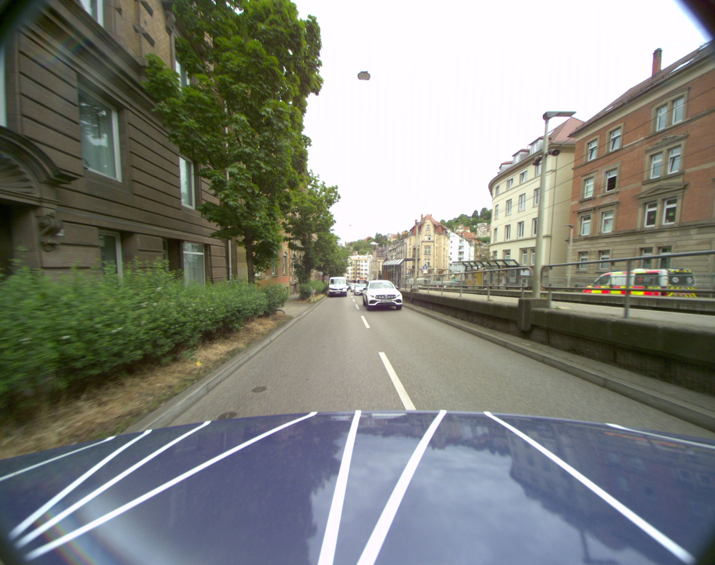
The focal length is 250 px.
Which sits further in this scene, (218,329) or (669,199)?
(669,199)

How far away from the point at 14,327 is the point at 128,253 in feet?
19.6

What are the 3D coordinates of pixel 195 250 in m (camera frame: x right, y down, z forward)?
(-6.81, -1.45, 10.50)

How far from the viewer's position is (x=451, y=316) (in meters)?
9.43

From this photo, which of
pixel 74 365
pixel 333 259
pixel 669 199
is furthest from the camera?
pixel 333 259

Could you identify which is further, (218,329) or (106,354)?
(218,329)

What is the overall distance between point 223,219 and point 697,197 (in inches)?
1079

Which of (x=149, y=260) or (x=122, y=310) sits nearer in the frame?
(x=122, y=310)

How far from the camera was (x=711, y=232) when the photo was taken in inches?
615

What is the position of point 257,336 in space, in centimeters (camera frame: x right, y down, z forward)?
(-287, 143, 708)

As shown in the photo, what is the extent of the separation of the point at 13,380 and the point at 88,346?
56 cm

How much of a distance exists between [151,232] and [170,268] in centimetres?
175

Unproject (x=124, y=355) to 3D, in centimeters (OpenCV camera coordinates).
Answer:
(-253, 76, 272)

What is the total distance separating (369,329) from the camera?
28.9ft

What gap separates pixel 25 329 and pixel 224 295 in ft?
12.3

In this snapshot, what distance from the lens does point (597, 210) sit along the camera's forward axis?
894 inches

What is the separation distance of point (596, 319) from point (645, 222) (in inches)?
911

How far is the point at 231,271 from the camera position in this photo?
14796mm

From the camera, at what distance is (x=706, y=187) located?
51.9 feet

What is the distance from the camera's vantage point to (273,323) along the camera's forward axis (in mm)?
9022

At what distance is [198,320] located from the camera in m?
4.05

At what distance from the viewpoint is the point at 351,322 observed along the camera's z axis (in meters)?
10.6

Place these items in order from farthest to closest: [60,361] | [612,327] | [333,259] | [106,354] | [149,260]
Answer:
[333,259] → [149,260] → [612,327] → [106,354] → [60,361]
